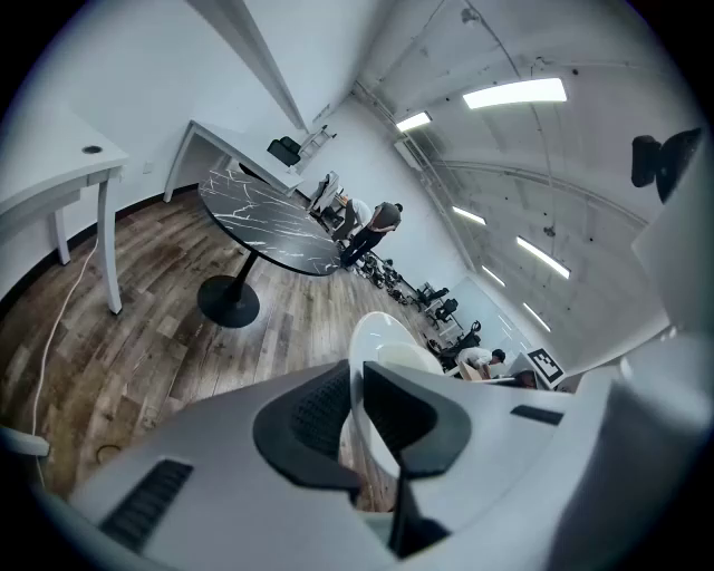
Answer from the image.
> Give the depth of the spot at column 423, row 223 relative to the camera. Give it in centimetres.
Around 528.9cm.
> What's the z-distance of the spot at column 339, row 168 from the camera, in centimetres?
403.8cm.
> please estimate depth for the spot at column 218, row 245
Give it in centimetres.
Maybe 118.2cm.
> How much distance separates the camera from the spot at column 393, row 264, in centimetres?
The depth is 598.5cm.
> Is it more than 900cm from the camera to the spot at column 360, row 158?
Nope.
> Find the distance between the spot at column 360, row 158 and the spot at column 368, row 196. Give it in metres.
Somewhere around 1.083m.
